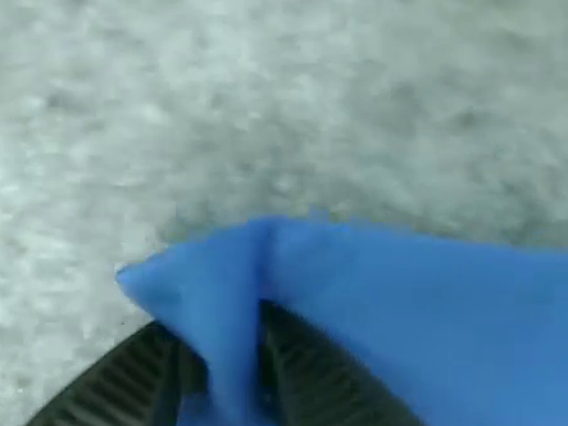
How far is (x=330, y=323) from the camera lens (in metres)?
0.125

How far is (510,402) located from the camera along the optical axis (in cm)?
13.1

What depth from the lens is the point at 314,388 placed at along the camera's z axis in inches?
3.89

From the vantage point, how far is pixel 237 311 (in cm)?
11.8

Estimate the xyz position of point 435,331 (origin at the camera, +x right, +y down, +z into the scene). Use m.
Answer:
(0.032, 0.025, 0.126)

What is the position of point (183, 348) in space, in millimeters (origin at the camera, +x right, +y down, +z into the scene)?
(-20, 27, 116)

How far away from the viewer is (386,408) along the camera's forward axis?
0.312 ft

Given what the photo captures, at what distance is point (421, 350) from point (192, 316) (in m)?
0.049

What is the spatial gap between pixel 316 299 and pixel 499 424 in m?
0.050

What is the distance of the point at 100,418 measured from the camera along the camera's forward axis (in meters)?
0.091

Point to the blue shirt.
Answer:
(416, 311)

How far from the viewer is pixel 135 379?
0.100 meters

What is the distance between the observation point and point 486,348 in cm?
12.8
